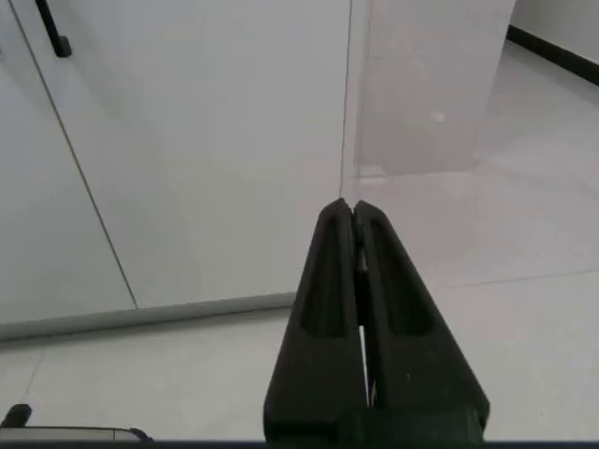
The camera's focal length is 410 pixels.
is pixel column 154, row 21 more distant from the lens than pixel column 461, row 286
No
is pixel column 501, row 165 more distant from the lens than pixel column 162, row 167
Yes
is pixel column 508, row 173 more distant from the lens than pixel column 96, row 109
Yes
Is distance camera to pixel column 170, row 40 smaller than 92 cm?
Yes
